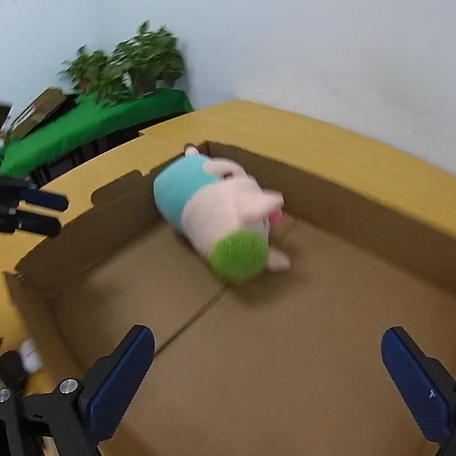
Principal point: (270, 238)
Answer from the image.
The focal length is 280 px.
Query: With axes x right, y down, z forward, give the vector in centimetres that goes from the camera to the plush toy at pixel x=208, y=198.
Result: [-5.8, -4.6, 26.4]
